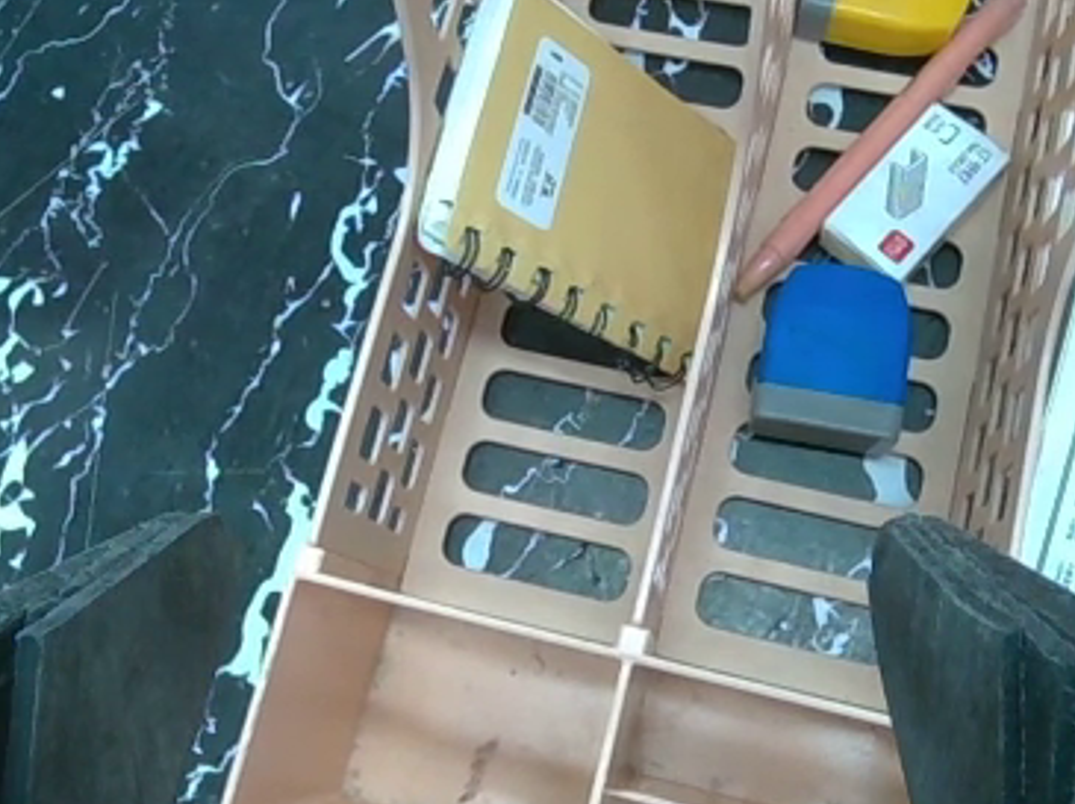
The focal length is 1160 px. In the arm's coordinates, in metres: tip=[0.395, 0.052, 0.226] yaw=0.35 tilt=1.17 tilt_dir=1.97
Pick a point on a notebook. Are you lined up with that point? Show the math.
Notebook: pixel (578, 187)
Spot straight below the gripper: (612, 625)
Error right in the picture ≈ -0.010 m
Error up in the picture ≈ 0.122 m
Picture right, in the arm's axes = (cos(yaw), sin(yaw)) = (cos(0.35), sin(0.35)) = (0.939, 0.343)
Picture up, in the arm's axes = (-sin(yaw), cos(yaw)) = (-0.343, 0.939)
Move = error right * picture right + error up * picture up = -0.010 * (0.939, 0.343) + 0.122 * (-0.343, 0.939) = (-0.051, 0.111) m
Goal = tip + move = (0.395, 0.052) + (-0.051, 0.111) = (0.344, 0.163) m
Distance to move = sqrt((-0.051)^2 + 0.111^2) = 0.122 m
Lined up (within 0.02 m)? 0.122 >= 0.02, so no
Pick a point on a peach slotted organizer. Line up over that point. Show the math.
Peach slotted organizer: pixel (513, 720)
Spot straight below the gripper: (612, 625)
Error right in the picture ≈ -0.037 m
Error up in the picture ≈ -0.019 m
Picture right, in the arm's axes = (cos(yaw), sin(yaw)) = (cos(0.35), sin(0.35)) = (0.939, 0.343)
Picture up, in the arm's axes = (-sin(yaw), cos(yaw)) = (-0.343, 0.939)
Move = error right * picture right + error up * picture up = -0.037 * (0.939, 0.343) + (-0.019) * (-0.343, 0.939) = (-0.028, -0.031) m
Goal = tip + move = (0.395, 0.052) + (-0.028, -0.031) = (0.367, 0.021) m
Distance to move = sqrt((-0.028)^2 + (-0.031)^2) = 0.042 m
Lined up to begin with (within 0.02 m)? 0.042 >= 0.02, so no
